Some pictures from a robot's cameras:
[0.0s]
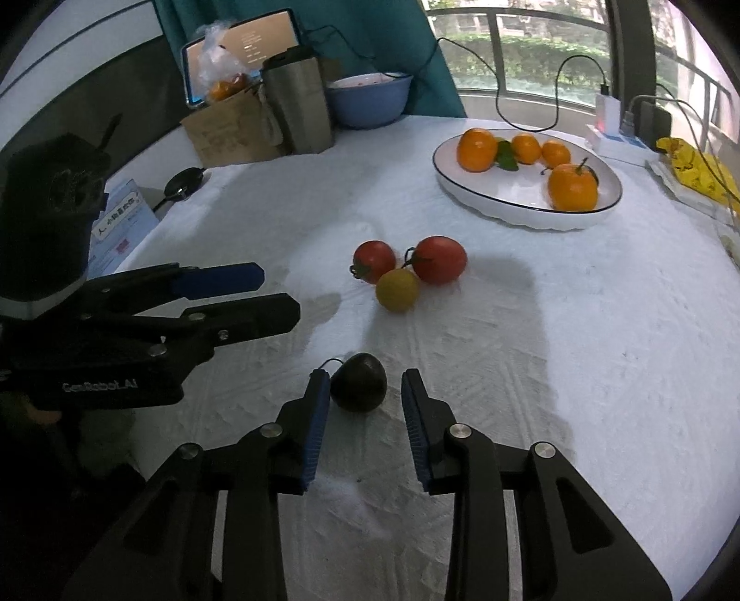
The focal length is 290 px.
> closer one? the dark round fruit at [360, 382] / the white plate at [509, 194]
the dark round fruit
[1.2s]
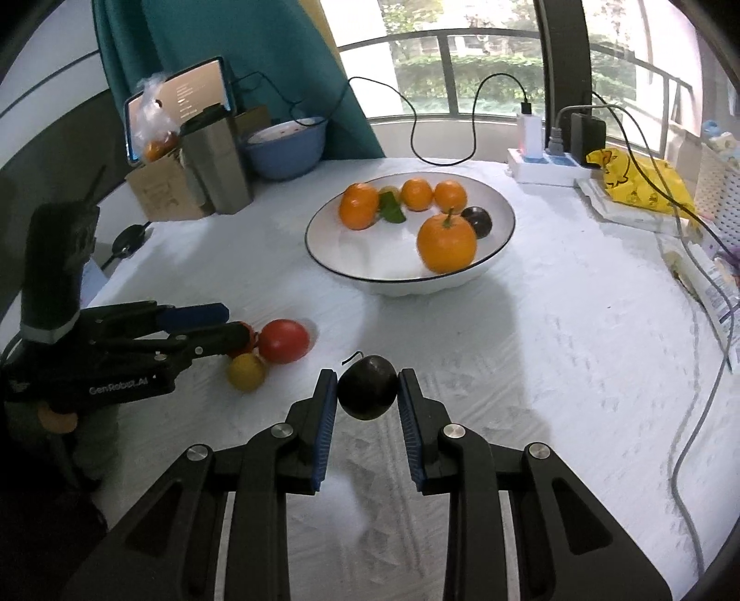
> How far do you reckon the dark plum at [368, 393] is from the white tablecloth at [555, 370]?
0.113 m
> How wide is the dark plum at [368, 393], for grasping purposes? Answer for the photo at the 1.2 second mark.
0.028 m
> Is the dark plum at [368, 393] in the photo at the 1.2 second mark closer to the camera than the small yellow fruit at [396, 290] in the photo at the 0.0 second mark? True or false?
true
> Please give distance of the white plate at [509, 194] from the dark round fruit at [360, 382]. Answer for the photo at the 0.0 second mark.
0.199 m
